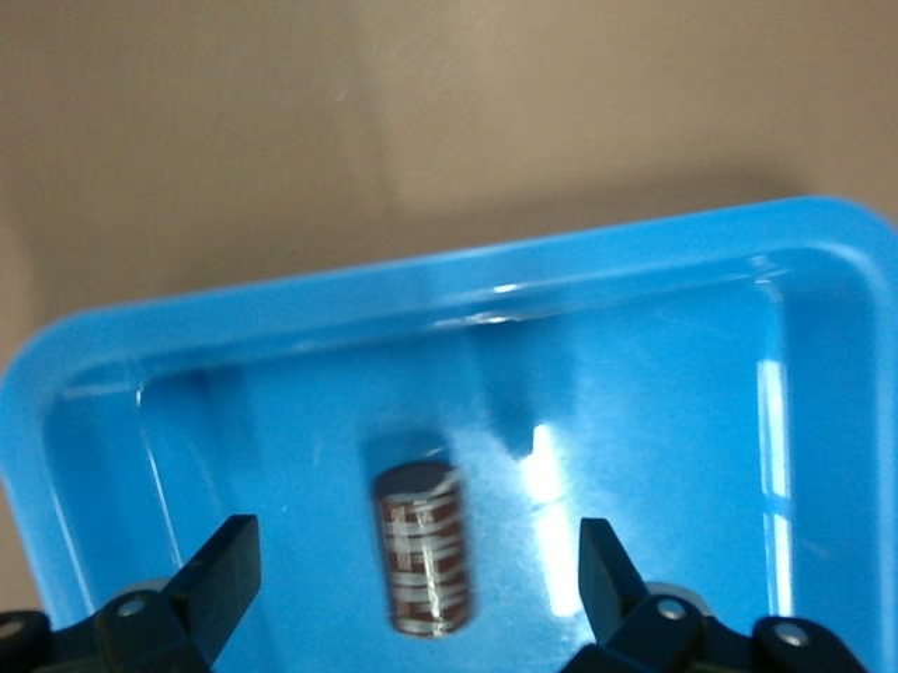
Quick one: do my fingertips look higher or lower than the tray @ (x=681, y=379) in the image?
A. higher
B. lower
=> B
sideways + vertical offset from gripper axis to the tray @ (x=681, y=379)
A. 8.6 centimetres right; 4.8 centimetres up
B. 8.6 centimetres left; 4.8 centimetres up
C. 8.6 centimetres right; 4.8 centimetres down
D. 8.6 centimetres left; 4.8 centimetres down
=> A
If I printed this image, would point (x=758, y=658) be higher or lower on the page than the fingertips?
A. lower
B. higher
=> A
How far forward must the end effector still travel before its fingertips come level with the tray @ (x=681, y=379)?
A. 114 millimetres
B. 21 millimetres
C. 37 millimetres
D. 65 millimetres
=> B
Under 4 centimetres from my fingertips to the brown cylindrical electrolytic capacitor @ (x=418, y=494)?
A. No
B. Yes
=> B
